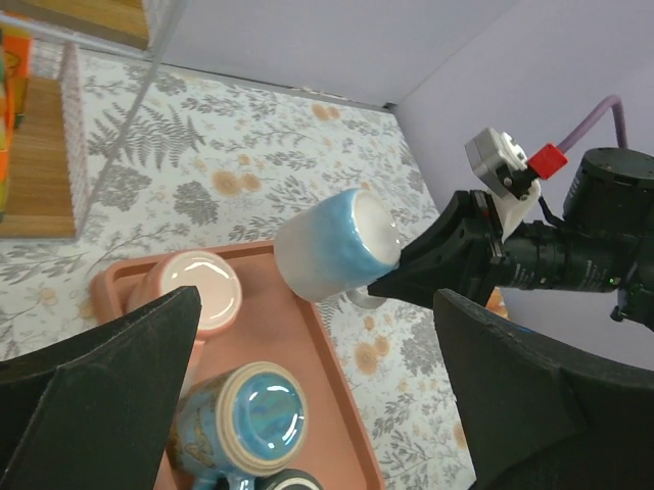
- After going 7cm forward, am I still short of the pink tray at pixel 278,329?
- Yes
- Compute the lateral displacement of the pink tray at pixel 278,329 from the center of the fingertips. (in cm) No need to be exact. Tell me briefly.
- 5cm left, more or less.
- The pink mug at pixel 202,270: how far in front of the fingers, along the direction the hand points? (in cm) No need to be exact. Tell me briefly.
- 13cm from the fingertips.
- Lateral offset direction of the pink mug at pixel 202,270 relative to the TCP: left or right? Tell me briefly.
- left
